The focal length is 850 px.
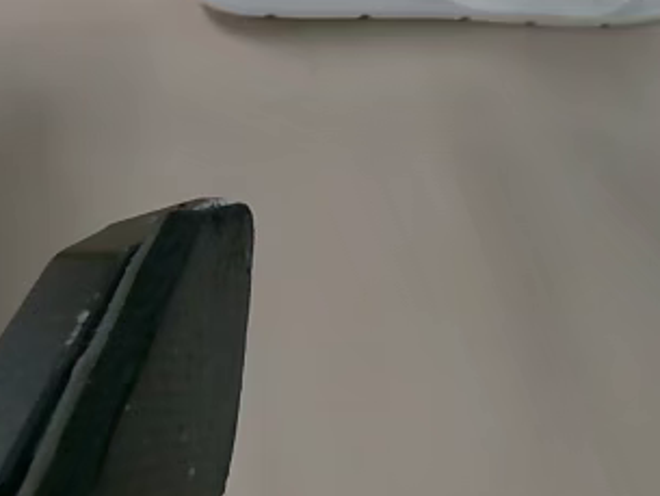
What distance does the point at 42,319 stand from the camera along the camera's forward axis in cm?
7.1

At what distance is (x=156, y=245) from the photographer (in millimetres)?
78

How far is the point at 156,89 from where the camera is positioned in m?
0.356

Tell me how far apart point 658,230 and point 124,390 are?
0.267 meters

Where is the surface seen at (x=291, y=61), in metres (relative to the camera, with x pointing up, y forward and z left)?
(0.081, 0.366, 0.016)

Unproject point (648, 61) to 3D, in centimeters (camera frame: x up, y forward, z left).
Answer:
(8.6, 36.9, -14.7)

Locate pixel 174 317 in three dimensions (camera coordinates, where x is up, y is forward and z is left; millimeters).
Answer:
(-6, 75, 13)

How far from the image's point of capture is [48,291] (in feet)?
0.243

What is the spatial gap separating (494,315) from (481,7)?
17.2 cm

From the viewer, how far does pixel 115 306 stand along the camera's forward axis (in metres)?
0.072

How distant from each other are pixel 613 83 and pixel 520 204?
94 millimetres

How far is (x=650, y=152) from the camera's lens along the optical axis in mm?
327

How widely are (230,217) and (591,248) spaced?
0.223 metres

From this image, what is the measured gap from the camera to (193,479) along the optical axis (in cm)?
8.0

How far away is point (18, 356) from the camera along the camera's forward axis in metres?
0.068

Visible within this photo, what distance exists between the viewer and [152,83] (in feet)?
1.174
